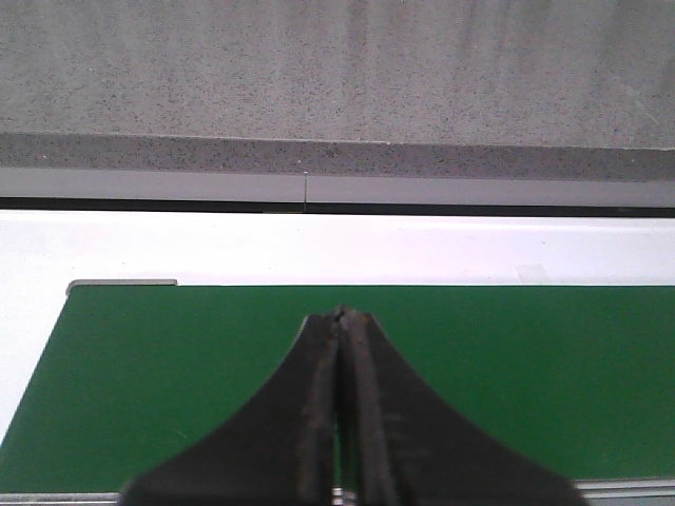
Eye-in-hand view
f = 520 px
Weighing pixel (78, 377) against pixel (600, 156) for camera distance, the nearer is pixel (78, 377).
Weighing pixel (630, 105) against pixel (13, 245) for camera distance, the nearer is pixel (13, 245).
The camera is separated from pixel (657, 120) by 56.2 cm.
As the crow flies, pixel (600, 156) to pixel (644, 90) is 16.9 cm.
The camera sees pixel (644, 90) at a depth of 61.9 cm.
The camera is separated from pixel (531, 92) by 60.0 cm.
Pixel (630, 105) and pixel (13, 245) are 66.5 cm apart.
